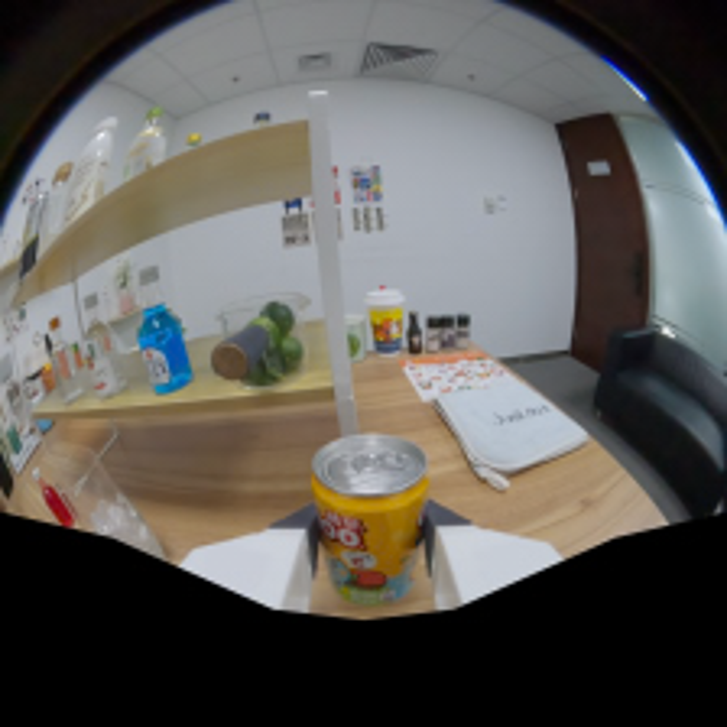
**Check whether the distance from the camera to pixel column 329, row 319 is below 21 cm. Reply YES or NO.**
YES

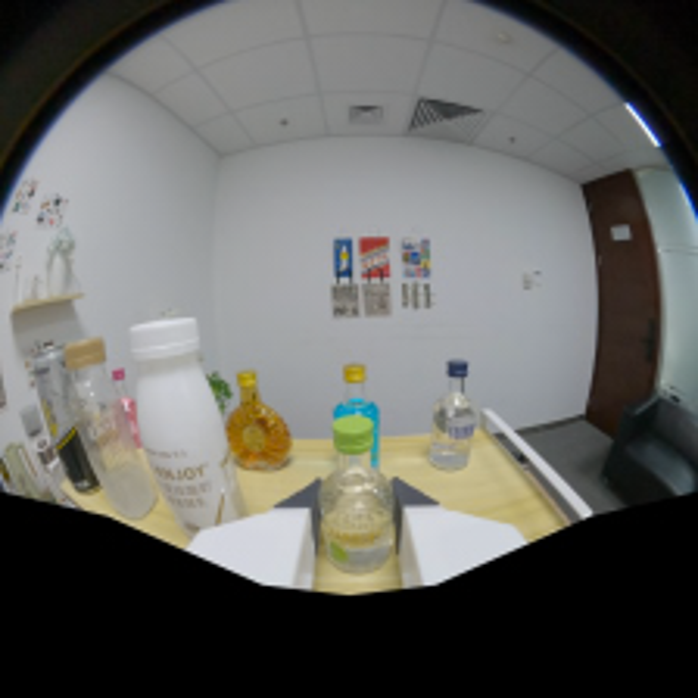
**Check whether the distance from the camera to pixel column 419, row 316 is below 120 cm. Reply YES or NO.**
NO

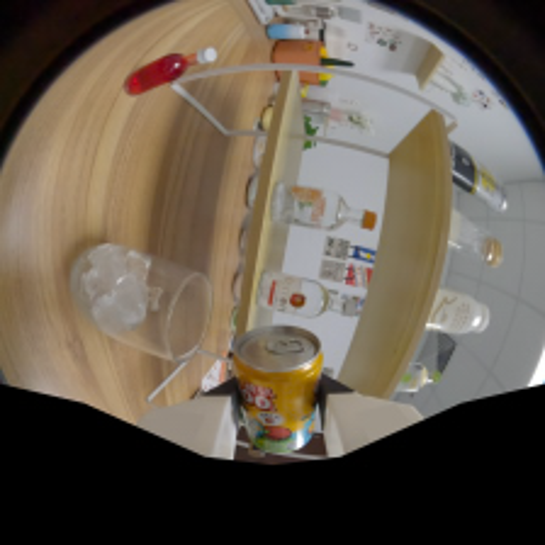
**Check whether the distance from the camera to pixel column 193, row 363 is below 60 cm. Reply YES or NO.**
YES

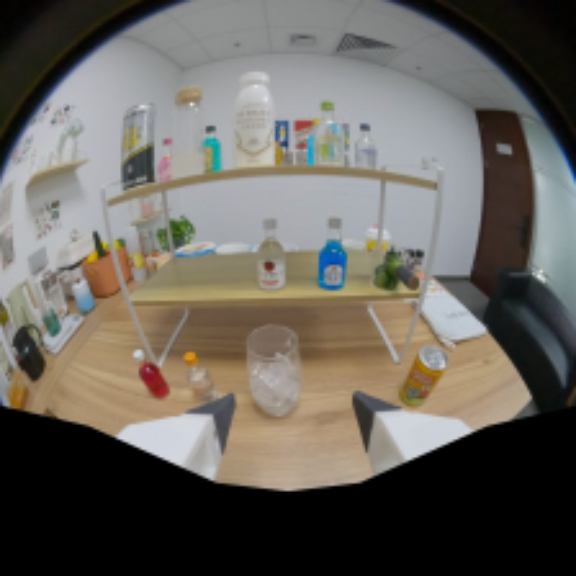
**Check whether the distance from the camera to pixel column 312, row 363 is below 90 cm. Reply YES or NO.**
YES

